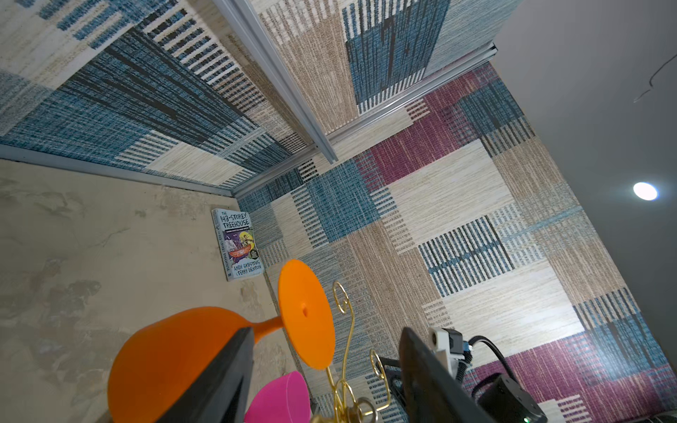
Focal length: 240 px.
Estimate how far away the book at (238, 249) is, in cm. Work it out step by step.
Real size: about 19.6 cm
Edges: (229, 210), (246, 277)
Size in the image = sqrt((246 - 229)^2 + (277 - 210)^2) = 69 px
Depth = focal length * real size / size in the image = 240 * 19.6 / 69 = 68.2 cm
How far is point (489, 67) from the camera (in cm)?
73.2
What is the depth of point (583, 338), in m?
0.638
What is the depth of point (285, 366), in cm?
71.1
